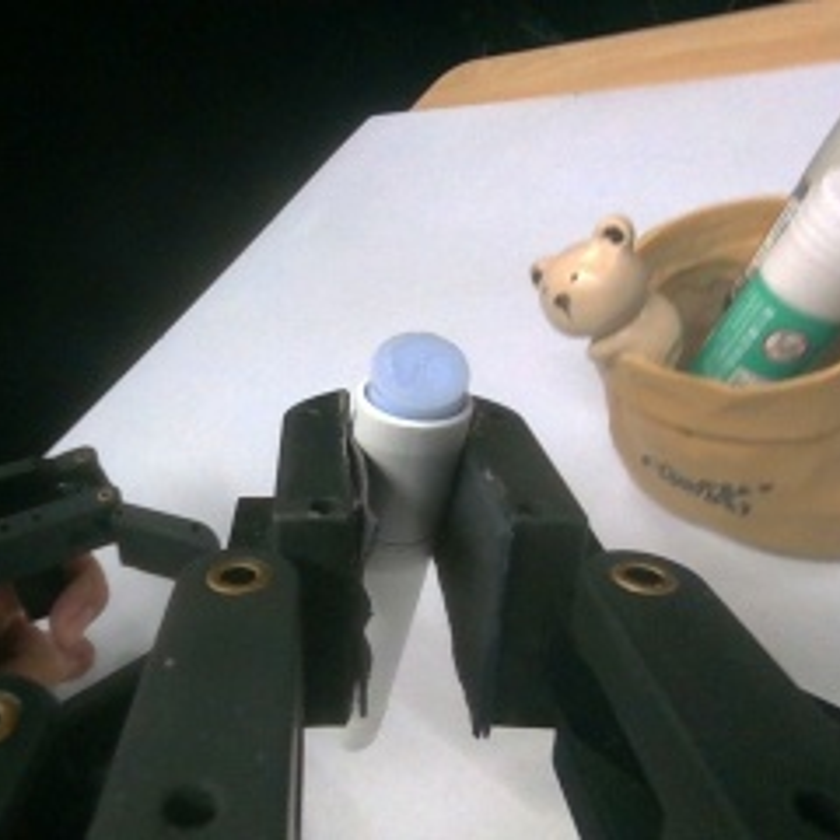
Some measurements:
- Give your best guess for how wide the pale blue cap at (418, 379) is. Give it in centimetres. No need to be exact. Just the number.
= 1
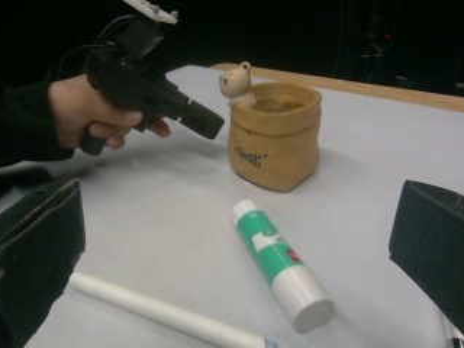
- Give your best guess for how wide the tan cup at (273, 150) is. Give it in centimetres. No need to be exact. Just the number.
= 7
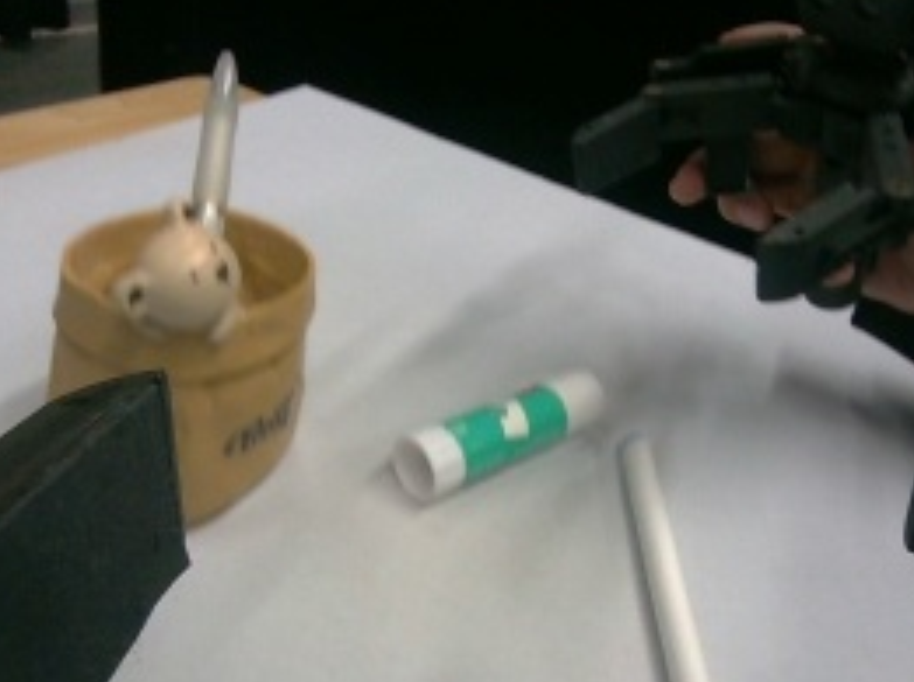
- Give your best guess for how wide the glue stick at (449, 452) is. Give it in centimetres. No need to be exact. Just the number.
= 2
